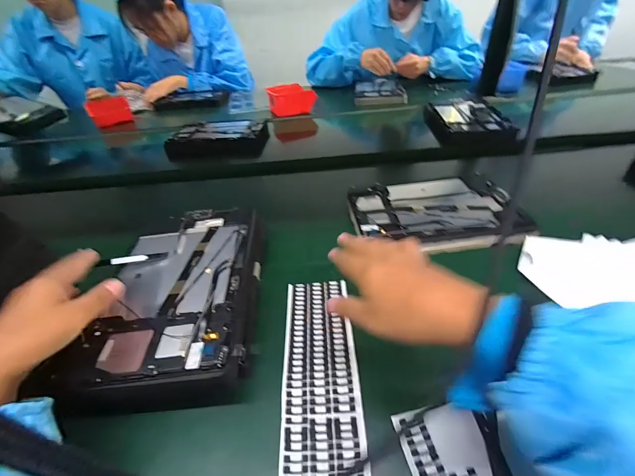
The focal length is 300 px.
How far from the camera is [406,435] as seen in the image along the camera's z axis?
242 mm

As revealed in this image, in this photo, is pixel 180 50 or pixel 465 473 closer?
pixel 465 473

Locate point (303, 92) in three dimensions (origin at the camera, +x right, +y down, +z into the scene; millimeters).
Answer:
(-41, -436, 901)

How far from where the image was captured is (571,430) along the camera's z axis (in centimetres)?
13.2

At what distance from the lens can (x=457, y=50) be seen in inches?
40.16

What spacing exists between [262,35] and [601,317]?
2137 millimetres

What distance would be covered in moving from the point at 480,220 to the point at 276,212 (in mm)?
616

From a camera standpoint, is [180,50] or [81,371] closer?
[81,371]

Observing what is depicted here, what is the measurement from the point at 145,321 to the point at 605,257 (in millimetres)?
522

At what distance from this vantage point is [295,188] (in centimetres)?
93.9

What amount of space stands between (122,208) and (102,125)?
418 mm

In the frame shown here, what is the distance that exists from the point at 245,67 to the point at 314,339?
1.21 meters

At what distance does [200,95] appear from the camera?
1124mm

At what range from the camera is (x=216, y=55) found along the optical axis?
114.6 centimetres

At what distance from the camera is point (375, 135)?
128.2 centimetres

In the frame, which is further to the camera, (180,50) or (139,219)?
(180,50)

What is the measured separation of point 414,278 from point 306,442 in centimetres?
16.4

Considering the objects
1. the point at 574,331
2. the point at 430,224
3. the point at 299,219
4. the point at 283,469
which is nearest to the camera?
the point at 574,331

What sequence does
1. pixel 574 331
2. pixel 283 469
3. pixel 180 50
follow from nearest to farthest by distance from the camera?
pixel 574 331
pixel 283 469
pixel 180 50

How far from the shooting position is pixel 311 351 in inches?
12.02

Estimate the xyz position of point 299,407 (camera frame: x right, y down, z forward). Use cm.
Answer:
(-1.6, 15.0, 26.6)

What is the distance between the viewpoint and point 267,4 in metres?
1.71

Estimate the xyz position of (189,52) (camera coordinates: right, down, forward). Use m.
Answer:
(-0.492, -0.714, 1.152)
